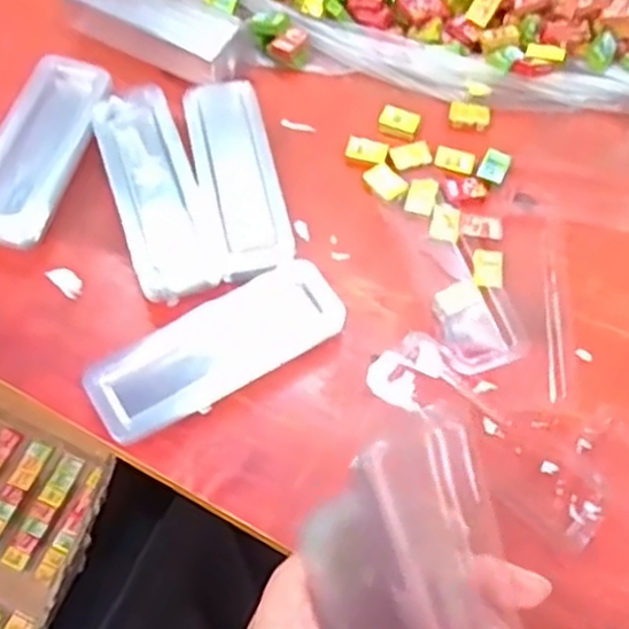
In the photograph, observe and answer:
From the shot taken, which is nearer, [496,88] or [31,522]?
[496,88]

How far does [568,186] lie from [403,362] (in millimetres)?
173

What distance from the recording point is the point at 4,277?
48.0 cm

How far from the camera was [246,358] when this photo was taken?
435mm

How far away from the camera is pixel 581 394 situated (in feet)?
1.444

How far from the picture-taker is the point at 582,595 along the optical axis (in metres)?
0.383

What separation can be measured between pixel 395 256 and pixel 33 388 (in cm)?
22.3

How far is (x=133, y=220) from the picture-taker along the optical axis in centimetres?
46.6

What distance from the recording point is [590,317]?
0.465 metres

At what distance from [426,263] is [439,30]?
0.641 ft

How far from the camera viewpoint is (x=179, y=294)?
1.519ft

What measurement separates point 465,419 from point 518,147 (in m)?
0.204

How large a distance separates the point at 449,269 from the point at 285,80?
0.193 meters

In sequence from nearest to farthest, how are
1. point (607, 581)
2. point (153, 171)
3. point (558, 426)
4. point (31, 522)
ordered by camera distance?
point (607, 581), point (558, 426), point (153, 171), point (31, 522)

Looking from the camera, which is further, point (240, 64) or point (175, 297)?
point (240, 64)

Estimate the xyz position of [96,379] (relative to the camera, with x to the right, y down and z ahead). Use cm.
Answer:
(-11.4, 3.4, 41.9)

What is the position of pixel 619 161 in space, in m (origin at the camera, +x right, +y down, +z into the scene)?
(0.201, -0.101, 0.528)

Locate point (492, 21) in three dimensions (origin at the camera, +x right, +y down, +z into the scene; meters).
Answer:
(0.127, -0.208, 0.570)

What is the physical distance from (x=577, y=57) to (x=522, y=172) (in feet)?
0.326

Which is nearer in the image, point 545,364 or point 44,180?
point 545,364

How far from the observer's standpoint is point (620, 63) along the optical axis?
552 millimetres

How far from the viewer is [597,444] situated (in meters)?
0.425

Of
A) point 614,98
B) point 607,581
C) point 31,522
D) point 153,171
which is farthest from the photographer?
point 31,522
